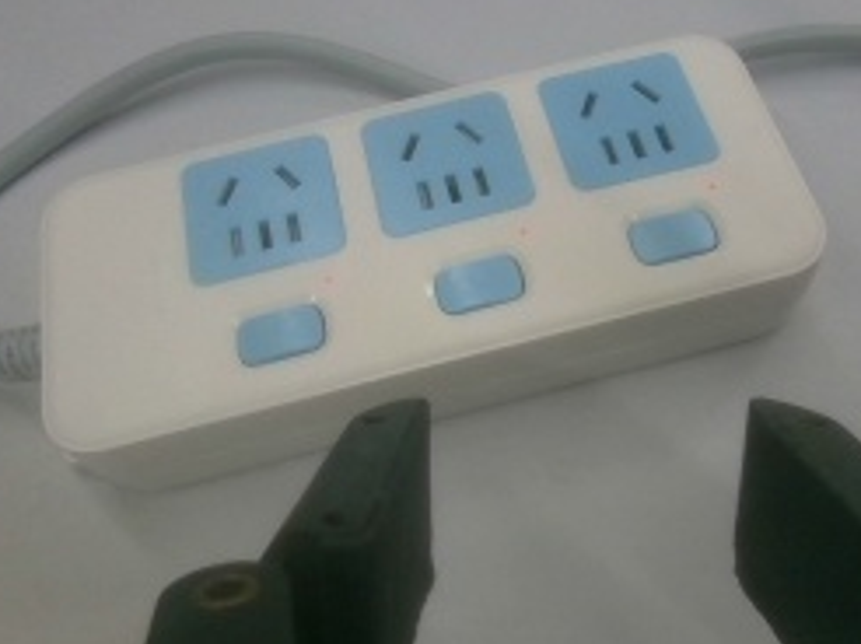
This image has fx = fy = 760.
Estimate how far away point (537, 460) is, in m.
0.17
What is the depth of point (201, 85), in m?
0.22
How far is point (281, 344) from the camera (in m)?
0.15
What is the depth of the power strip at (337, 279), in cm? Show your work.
Actual span ≈ 16.3 cm
Opposite edges: (42, 353), (793, 166)
Span in the image = √((793 - 42)² + (353 - 166)²) = 774 px
Distance from the camera = focal length · actual span / span in the image = 760 · 16.3 / 774 = 16.0 cm
